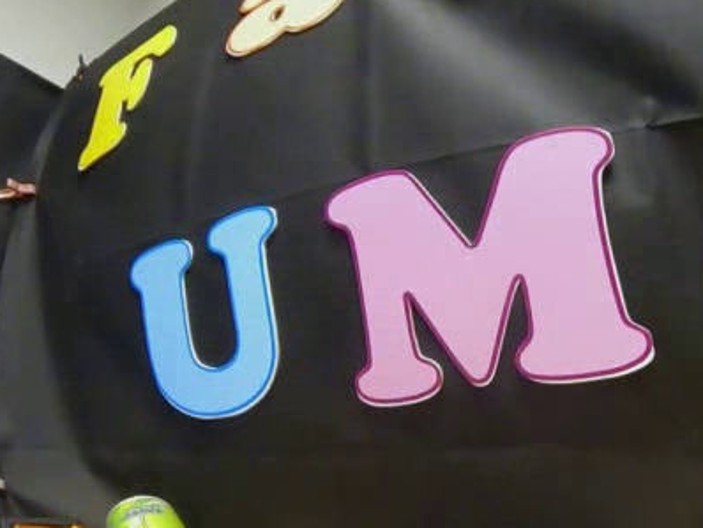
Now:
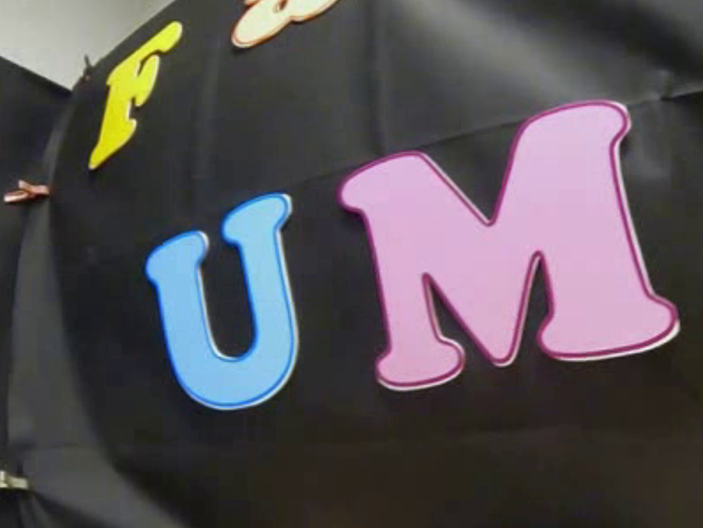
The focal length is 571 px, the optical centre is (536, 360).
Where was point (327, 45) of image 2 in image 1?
[320, 57]
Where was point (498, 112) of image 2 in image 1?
[486, 133]
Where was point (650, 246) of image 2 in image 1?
[629, 273]
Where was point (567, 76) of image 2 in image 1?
[555, 100]
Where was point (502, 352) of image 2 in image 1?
[480, 372]
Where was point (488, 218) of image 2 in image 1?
[471, 240]
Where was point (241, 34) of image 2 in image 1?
[235, 42]
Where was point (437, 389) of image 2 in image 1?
[415, 406]
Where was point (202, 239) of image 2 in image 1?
[187, 248]
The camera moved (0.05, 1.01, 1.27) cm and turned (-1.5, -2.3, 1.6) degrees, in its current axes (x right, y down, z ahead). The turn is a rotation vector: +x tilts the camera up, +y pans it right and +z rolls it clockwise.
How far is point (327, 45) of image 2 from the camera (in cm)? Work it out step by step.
Match in image 1: (320, 57)
Lens distortion: too large to triangulate
Estimated depth ~ 79.9 cm
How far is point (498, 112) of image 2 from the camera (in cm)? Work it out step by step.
Match in image 1: (486, 133)
Lens distortion: too large to triangulate
Estimated depth ~ 67.8 cm
